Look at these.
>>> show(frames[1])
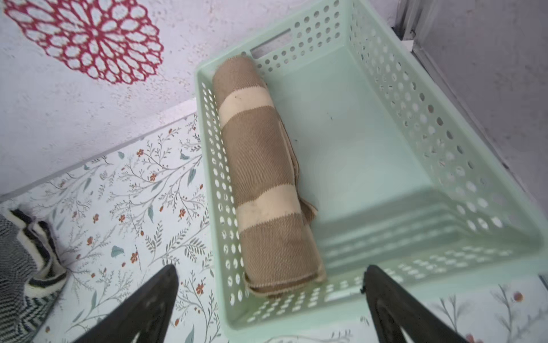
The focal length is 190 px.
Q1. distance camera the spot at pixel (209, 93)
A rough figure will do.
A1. 31 centimetres

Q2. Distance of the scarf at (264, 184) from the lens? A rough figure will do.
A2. 22 centimetres

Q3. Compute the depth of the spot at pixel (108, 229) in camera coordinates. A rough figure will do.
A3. 37 centimetres

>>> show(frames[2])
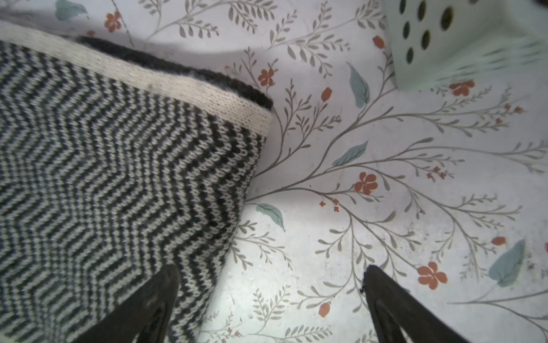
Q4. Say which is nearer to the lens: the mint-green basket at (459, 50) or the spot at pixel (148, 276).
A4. The mint-green basket at (459, 50)

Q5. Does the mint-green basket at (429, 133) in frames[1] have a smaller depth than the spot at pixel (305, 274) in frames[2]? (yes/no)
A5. No

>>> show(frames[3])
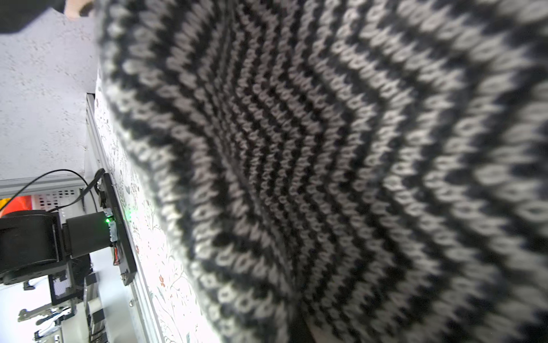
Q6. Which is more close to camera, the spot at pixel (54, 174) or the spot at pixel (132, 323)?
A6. The spot at pixel (132, 323)

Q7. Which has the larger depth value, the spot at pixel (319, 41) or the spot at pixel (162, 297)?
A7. The spot at pixel (162, 297)

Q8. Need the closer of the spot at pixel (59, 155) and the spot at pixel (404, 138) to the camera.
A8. The spot at pixel (404, 138)

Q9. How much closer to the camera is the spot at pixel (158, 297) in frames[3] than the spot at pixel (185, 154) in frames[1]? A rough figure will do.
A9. 10 centimetres

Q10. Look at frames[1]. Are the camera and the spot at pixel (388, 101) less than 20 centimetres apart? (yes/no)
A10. No

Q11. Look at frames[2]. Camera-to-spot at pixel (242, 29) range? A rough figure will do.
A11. 15 centimetres

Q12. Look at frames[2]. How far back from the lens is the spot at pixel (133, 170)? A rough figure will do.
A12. 15 centimetres

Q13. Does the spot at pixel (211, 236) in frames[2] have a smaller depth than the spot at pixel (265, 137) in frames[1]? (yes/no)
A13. Yes

